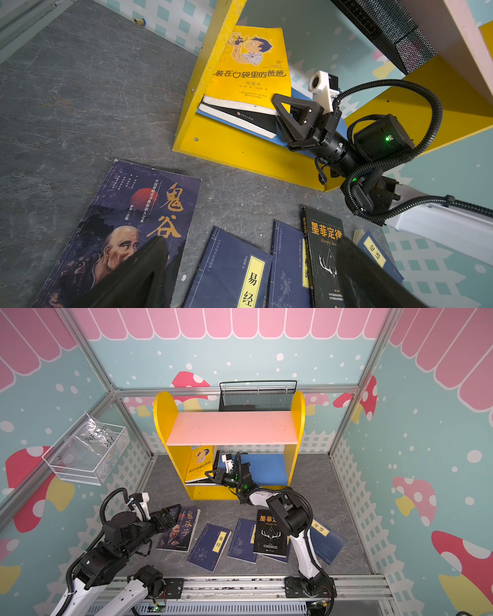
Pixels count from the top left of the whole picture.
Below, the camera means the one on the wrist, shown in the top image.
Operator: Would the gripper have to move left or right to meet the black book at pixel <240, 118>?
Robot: left
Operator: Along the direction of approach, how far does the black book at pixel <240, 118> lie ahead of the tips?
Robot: ~21.7 centimeters
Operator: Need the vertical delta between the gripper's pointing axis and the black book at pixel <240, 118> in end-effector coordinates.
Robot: 0.3 centimeters up
